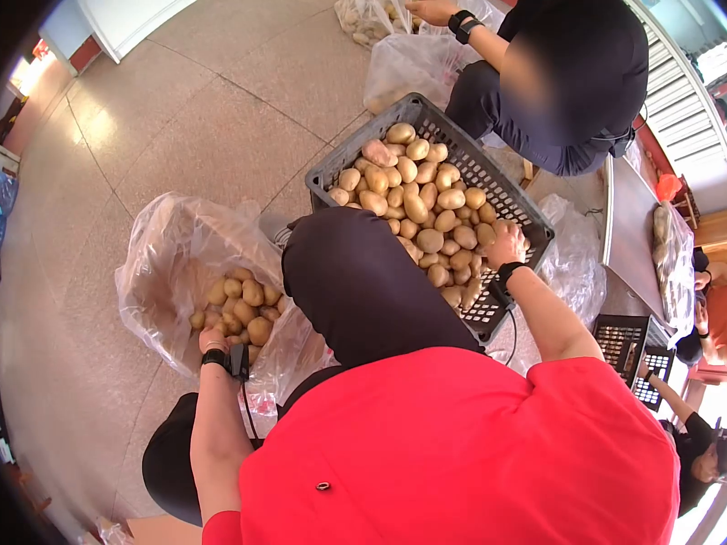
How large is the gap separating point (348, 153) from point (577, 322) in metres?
0.523

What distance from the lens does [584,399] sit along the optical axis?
16.6 centimetres

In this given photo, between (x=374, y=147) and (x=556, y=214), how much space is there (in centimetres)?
67.9

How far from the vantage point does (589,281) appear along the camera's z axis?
30.13 inches

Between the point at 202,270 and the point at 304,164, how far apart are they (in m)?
0.419

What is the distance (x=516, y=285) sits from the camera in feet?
1.465

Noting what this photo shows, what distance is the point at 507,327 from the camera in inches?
31.54

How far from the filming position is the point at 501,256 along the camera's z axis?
1.689ft

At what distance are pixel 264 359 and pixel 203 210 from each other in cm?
35.0

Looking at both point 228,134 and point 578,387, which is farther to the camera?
point 228,134

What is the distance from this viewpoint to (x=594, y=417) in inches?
5.52

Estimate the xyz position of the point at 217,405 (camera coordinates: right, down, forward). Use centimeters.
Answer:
(-22.7, 19.9, 34.8)

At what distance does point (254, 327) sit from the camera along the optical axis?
0.613 metres

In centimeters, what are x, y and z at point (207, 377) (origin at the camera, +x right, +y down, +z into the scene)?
(-26.3, 17.3, 39.1)

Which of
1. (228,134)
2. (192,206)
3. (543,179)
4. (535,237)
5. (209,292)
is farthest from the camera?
(543,179)

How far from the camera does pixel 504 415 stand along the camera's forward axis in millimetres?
181

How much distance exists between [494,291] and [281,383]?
19.40 inches

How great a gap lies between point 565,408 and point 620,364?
2.932ft

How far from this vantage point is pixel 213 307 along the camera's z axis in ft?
2.253

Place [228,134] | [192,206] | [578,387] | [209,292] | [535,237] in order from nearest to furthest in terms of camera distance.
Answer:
[578,387], [192,206], [535,237], [209,292], [228,134]

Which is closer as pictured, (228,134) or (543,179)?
(228,134)

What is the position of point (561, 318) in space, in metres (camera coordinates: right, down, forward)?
(0.293, 0.068, 0.336)

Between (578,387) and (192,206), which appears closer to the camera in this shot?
(578,387)
